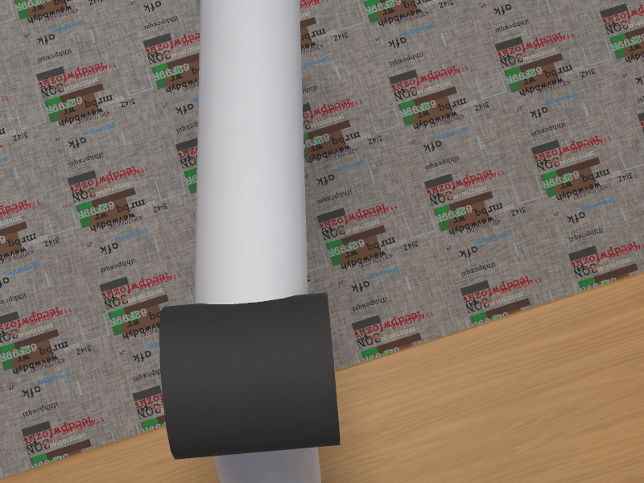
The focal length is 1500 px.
Need depth of point [325, 458] from the camera.
=> Looks like 126cm.
Check if point [480, 229] is closer to camera than point [163, 447]. Reply YES or NO.
=> NO.
Does point [314, 282] fall at a range of less than 500cm from the camera? Reply YES or NO.
=> YES.
Which is nearer in depth, point [253, 404] or point [612, 456]?
=> Point [253, 404] is in front.
How far off is point [466, 430] from whoever took this picture?
=> Maybe 127cm.
What's the straight distance from point [612, 456] over to point [163, 447]?
=> Looks like 38cm.
For the log: distance between point [253, 404] and point [480, 229]?
=> My estimate is 146cm.
